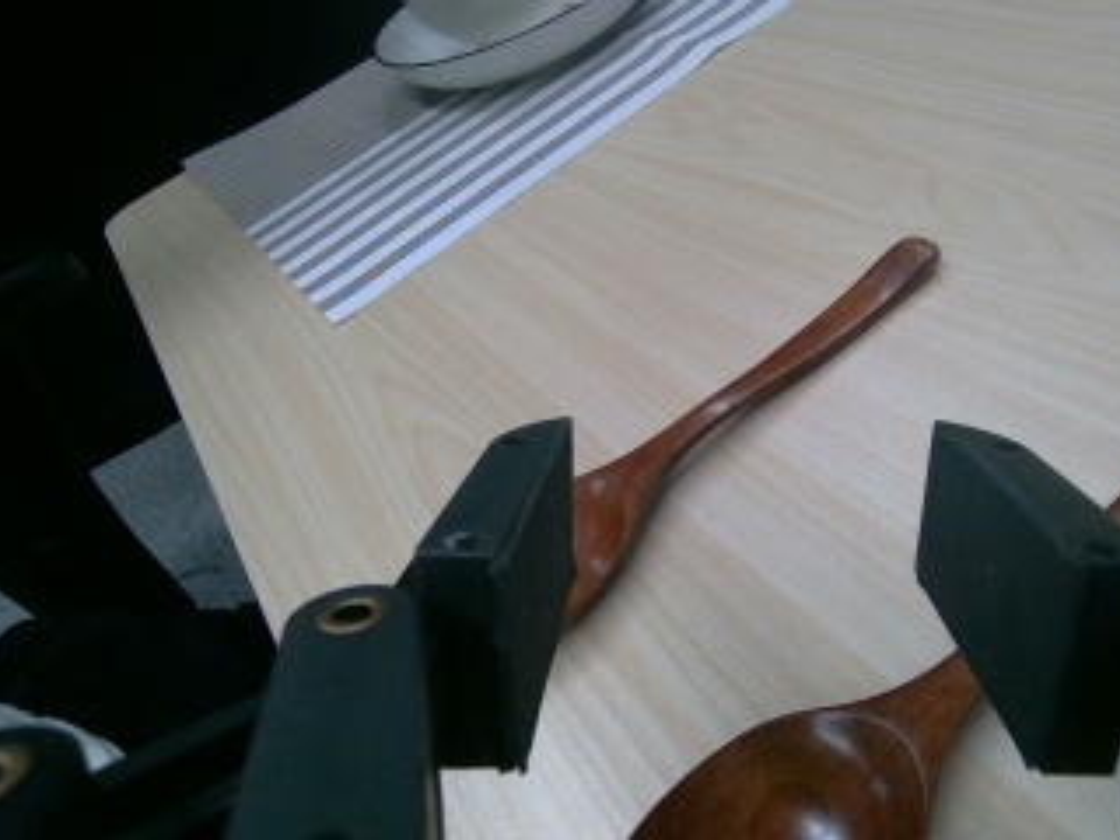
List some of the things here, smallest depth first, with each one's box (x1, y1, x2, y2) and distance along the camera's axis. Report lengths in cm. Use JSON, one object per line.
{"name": "brown wooden spoon", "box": [564, 238, 938, 626], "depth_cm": 19.6}
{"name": "striped placemat", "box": [186, 0, 788, 322], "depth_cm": 41.3}
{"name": "white plate", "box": [374, 0, 637, 91], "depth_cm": 45.5}

